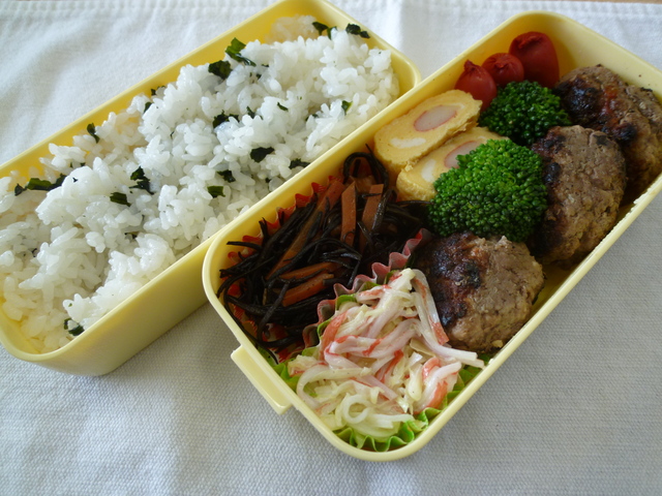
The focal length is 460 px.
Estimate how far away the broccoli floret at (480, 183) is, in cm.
18.2
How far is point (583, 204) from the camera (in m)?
0.172
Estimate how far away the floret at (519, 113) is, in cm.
20.2
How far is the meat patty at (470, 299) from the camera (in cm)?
16.8
